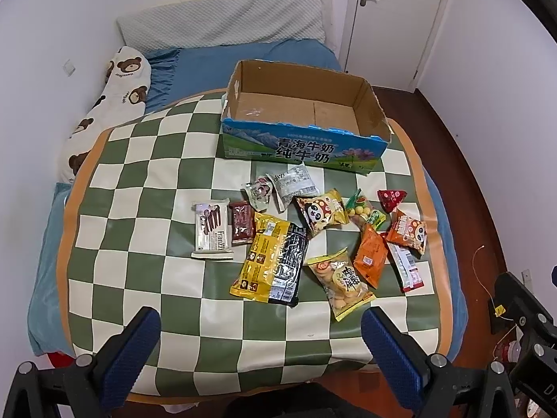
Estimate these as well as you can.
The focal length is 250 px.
How far is the small dark red bar seen at (241, 223) located from the checked mat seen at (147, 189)?
Answer: 217mm
dist the bear-print pillow seen at (115, 101) to the yellow cookie bag seen at (340, 281)?
Answer: 1415mm
How far is the small dark red bar from where the picture was taken?
Answer: 459mm
Measure longest side of the yellow-and-black bag seen at (272, 259).
Answer: 157mm
How far should the jaws open to grab the yellow-and-black bag seen at (272, 259)?
Answer: 100mm
Which one is deeper in the image, the yellow panda bag seen at (324, 209) or the blue sheet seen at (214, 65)?
Answer: The blue sheet
